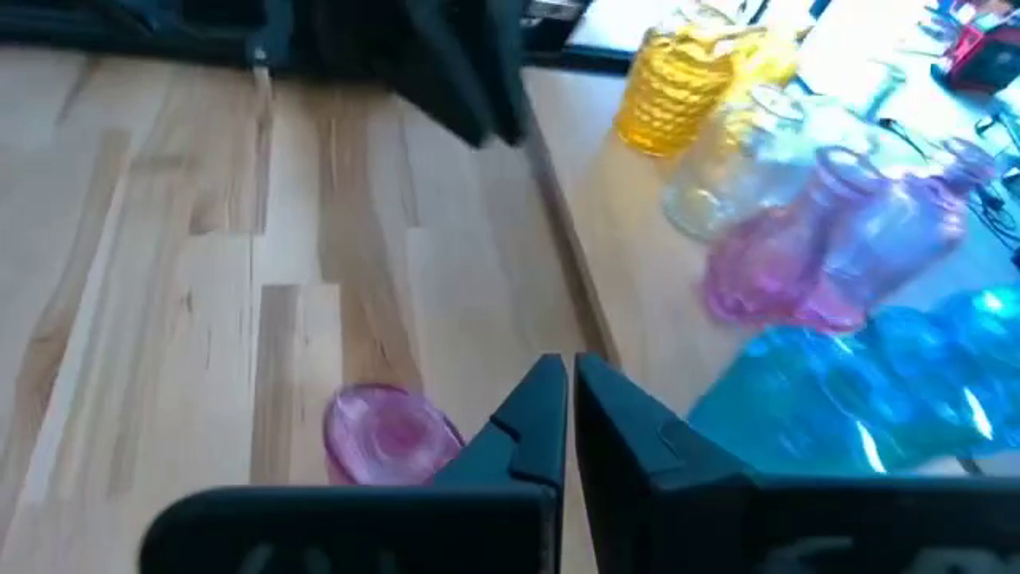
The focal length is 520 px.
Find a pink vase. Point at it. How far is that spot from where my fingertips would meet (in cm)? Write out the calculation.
Where the fingertips would meet: at (570, 376), depth ≈ 10.9 cm
Pink vase: at (767, 257), depth ≈ 29.1 cm
Forward = object depth − fingertip depth = 29.1 − 10.9 = 18.2 cm
Right of the fingertips ≈ 12.9 cm
Down from the fingertips ≈ -3.6 cm
Distance = √(forward² + right² + down²) = √(18.2² + 12.9² + (-3.6)²) = 22.6 cm
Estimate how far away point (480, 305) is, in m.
0.343
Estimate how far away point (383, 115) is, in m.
0.433
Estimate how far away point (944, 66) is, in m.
3.349
